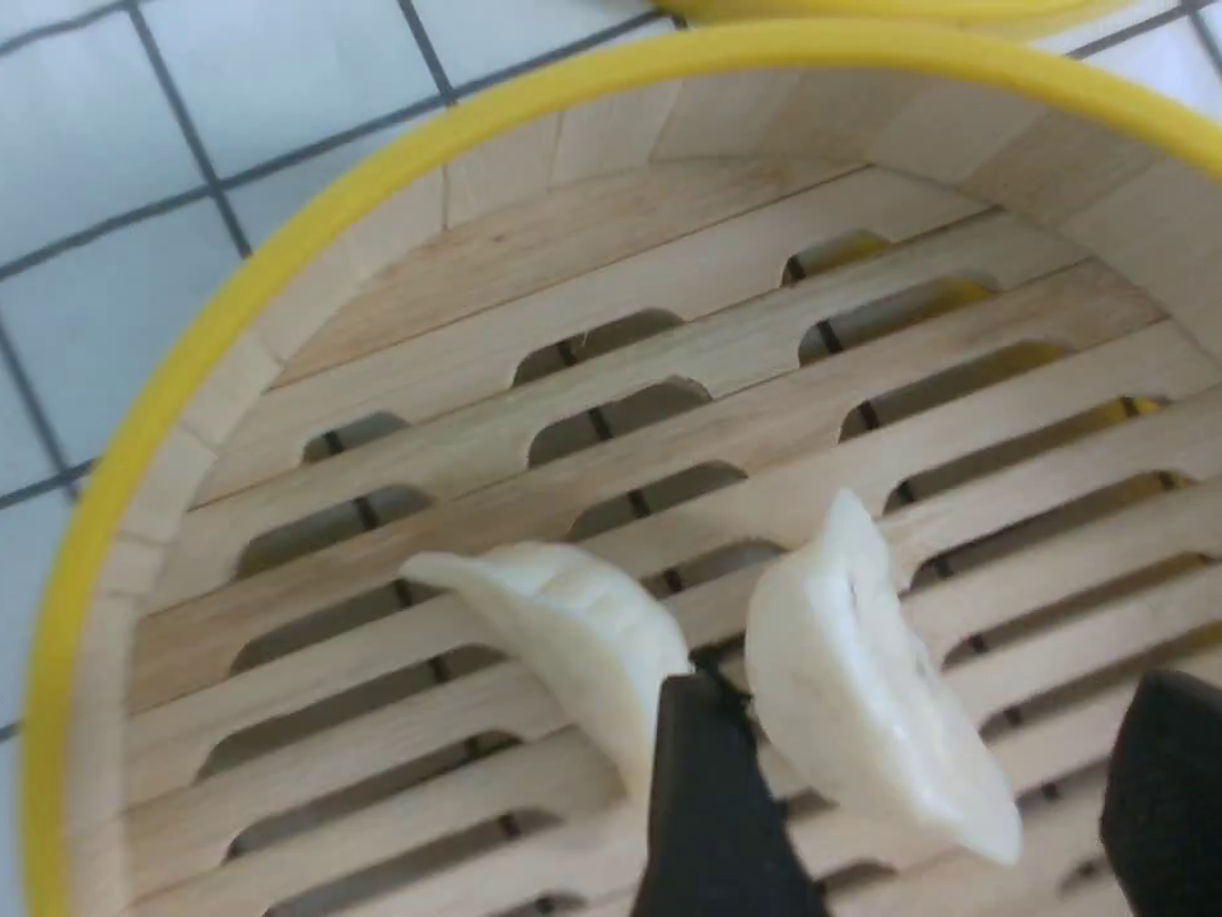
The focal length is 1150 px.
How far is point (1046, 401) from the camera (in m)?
0.196
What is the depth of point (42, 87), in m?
0.223
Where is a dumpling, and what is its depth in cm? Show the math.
Pixel: (578, 622)
Edge pixels: (536, 675), (632, 578)
Apparent size = sqrt((632 - 536)**2 + (675 - 578)**2) = 136 px
Real size ~ 2.2 cm
Distance = focal length * real size / apparent size = 1150 * 2.2 / 136 = 18.6 cm
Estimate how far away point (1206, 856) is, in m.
0.098
